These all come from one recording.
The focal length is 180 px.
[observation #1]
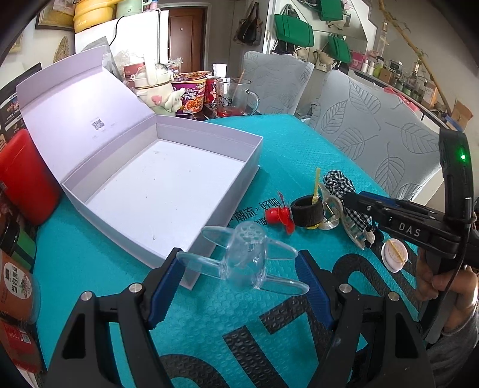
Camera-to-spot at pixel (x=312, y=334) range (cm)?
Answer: 13.6 cm
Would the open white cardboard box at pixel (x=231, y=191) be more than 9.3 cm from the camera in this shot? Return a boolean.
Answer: true
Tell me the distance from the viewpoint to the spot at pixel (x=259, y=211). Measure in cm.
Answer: 24.0 cm
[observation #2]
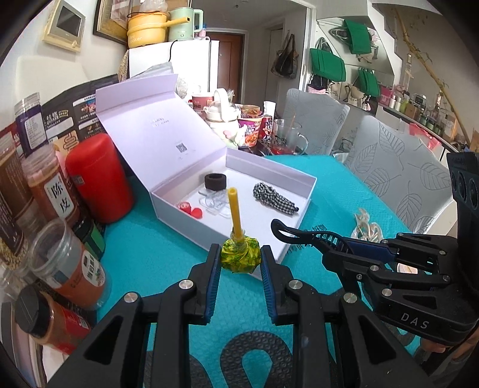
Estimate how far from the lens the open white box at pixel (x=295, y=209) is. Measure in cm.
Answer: 32.8 cm
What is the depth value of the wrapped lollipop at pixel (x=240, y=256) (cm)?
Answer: 10.4 cm
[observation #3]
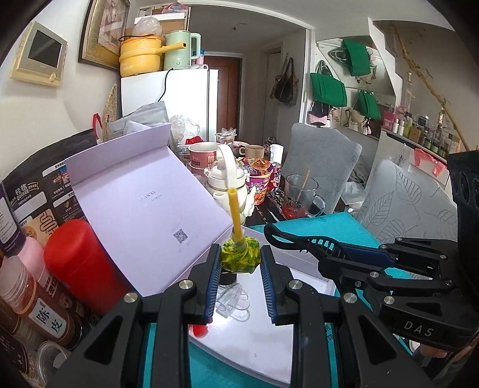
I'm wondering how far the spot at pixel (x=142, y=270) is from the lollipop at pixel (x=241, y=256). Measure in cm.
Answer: 18.9 cm
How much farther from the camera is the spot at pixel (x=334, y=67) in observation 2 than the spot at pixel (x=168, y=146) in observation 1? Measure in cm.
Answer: 100.4 cm
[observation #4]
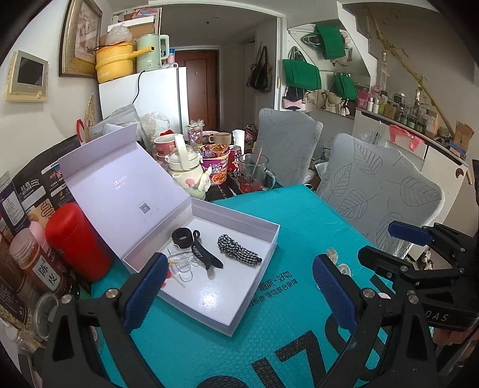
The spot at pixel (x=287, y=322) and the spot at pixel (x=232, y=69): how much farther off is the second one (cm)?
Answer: 253.8 cm
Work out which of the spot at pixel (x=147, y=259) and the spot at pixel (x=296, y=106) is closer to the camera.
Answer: the spot at pixel (x=147, y=259)
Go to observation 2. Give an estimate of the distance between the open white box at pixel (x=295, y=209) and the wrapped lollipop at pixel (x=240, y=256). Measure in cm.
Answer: 24.8 cm
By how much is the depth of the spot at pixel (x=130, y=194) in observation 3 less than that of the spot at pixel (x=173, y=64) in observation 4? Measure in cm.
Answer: 54.9 cm
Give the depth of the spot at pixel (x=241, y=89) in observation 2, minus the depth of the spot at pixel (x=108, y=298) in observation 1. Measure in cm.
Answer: 332.6 cm
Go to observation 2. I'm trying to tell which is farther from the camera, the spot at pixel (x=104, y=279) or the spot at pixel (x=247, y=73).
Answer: the spot at pixel (x=247, y=73)
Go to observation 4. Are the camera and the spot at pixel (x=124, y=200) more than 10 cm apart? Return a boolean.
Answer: true
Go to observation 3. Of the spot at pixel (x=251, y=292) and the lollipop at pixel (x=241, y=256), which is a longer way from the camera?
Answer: the spot at pixel (x=251, y=292)
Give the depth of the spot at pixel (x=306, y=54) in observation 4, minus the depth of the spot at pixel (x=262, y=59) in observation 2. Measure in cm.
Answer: -98.4 cm
